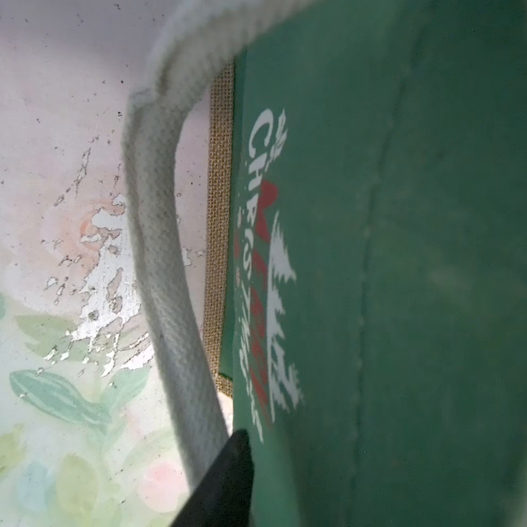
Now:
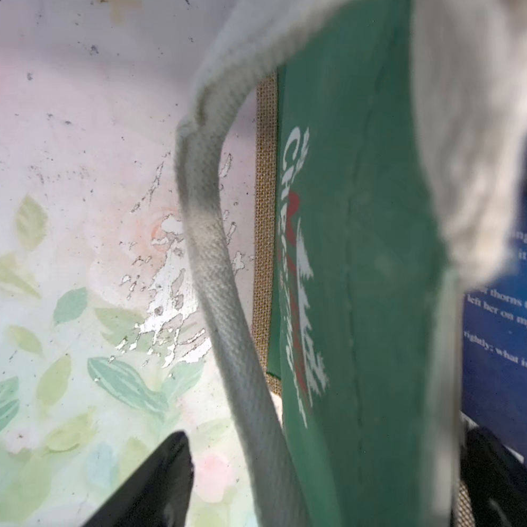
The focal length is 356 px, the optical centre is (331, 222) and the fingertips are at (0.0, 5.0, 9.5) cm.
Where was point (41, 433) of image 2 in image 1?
out of view
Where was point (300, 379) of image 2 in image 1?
[259, 389]
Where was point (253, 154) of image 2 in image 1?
[204, 139]
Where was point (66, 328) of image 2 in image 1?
out of view
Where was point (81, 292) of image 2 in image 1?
out of view
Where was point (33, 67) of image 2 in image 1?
out of view
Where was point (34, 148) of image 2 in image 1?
out of view
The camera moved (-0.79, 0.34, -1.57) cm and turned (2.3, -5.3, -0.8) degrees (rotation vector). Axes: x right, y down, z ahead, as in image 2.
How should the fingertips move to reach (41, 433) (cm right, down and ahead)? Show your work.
Match in image 1: out of view, so can't triangulate
Depth ≈ 23.8 cm
Right of the camera ≈ -19.5 cm
Down from the camera ≈ 13.2 cm
From the fingertips = (right, down, depth) - fingertips = (-19.5, 13.2, 23.8) - (0.0, 5.0, 9.5) = (-19.5, 8.2, 14.3) cm
Between the fingers? no
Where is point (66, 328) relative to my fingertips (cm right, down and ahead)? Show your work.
Match in image 1: out of view, so can't triangulate
Depth ≈ 23.2 cm
Right of the camera ≈ -17.3 cm
Down from the camera ≈ 6.4 cm
From the fingertips = (right, down, depth) - fingertips = (-17.3, 6.4, 23.2) - (0.0, 5.0, 9.5) = (-17.3, 1.4, 13.7) cm
Between the fingers? no
